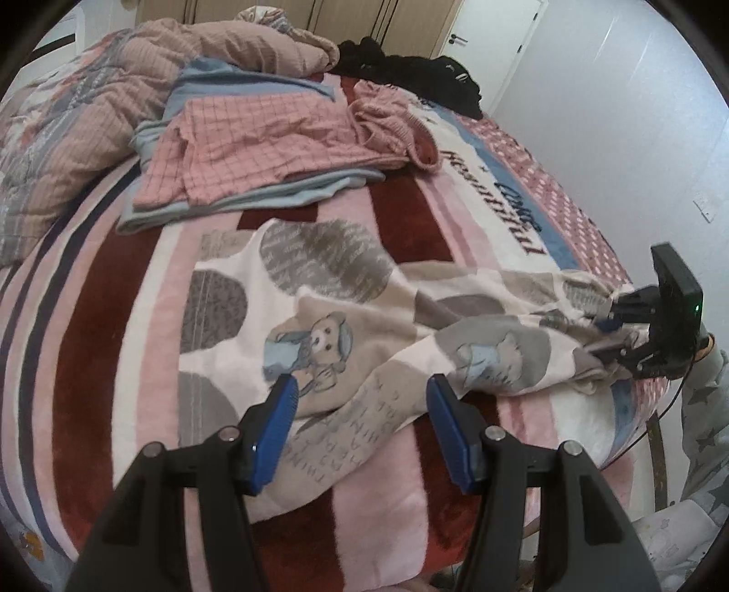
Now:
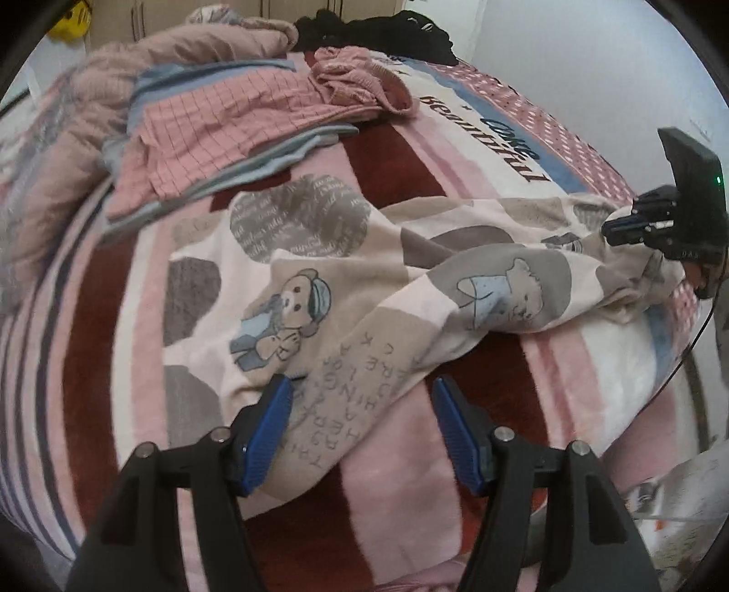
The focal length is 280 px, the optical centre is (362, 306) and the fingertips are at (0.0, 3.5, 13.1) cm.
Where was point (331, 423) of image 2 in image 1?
[338, 450]
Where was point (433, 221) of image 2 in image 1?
[441, 284]
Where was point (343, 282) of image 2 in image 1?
[363, 331]
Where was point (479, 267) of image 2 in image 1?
[477, 335]
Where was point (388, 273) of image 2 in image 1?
[401, 329]
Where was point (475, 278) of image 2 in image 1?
[473, 346]
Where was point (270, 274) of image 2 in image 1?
[295, 307]
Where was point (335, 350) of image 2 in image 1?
[355, 391]
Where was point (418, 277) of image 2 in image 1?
[426, 336]
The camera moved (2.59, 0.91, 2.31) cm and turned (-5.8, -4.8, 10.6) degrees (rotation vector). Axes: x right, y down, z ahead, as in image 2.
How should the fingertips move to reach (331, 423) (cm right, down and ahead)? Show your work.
Match in image 1: (338, 450)
Lens distortion: large, but it has little effect on this depth
Corrected for the turn = (338, 450) rotated by (5.8, 4.8, -10.6) degrees = (385, 416)
Shift in x = 385 − 331 = 54 px
Pixels from centre = 385 − 362 = 23 px
Depth = (focal length × move right − pixels from centre × move ahead) ÷ shift = (280 × 2.59 − 23 × 2.31) ÷ 54 = (725.2 − 53.13) ÷ 54 = 672.07 ÷ 54 = 12.4 cm
Right of the camera ≈ -1.5 cm
Down from the camera ≈ 5.6 cm
From the fingertips = (right, down, depth) − fingertips = (-1.5, 5.6, 12.4) − (0.0, 3.5, 13.1) = (-1.5, 2.1, -0.7) cm
Would the fingertips close on that exact spot? no
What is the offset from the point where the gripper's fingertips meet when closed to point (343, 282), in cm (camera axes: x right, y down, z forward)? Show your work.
Match in image 1: (363, 331)
Lens distortion: small
Corrected for the turn = (363, 331) rotated by (5.8, 4.8, -10.6) degrees = (388, 300)
Shift in x = 388 − 343 = 45 px
Pixels from centre = 388 − 362 = 26 px
Depth = (focal length × move right − pixels from centre × move ahead) ÷ shift = (280 × 2.59 − 26 × 2.31) ÷ 45 = (725.2 − 60.06) ÷ 45 = 665.14 ÷ 45 = 14.8 cm
Right of the camera = (x − centre x) × depth ÷ focal length = (343 − 362) × 14.8 ÷ 280 = -1.0 cm
Down from the camera = (y − centre y) × depth ÷ focal length = (282 − 306) × 14.8 ÷ 280 = -1.3 cm
From the fingertips = (right, down, depth) − fingertips = (-1.0, -1.3, 14.8) − (0.0, 3.5, 13.1) = (-1.0, -4.8, 1.7) cm
Would the fingertips close on that exact spot? no
